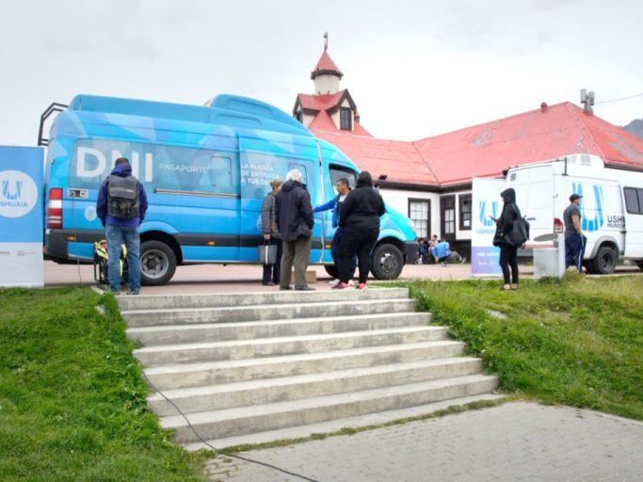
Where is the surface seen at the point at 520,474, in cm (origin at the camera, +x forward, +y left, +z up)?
(390, -134, -158)

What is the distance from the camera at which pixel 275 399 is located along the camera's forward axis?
16.8ft

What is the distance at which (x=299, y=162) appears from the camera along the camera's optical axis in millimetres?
10611

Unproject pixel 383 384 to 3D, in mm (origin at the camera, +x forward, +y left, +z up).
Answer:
(5734, -620, -1435)

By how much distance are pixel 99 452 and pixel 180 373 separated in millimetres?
1313

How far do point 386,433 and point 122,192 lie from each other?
13.9 ft

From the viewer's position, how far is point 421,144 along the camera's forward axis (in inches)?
1258

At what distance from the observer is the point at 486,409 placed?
5.48 m

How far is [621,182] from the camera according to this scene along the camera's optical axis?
1454cm

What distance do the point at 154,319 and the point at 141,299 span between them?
17.4 inches

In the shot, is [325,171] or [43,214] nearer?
[43,214]

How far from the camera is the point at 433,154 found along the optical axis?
98.7ft

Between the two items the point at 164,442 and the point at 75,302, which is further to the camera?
the point at 75,302

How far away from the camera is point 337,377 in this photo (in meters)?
5.51

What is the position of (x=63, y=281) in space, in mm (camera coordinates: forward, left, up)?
(11170, 5089, -789)

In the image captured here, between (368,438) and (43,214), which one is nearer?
(368,438)

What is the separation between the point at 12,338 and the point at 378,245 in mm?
7126

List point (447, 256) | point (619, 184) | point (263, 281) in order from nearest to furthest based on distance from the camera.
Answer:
point (263, 281)
point (619, 184)
point (447, 256)

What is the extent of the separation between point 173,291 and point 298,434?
167 inches

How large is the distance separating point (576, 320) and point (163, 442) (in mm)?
6071

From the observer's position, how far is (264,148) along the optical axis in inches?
399

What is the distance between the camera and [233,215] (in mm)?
9633

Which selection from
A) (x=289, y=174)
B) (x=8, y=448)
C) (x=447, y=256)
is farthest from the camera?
(x=447, y=256)
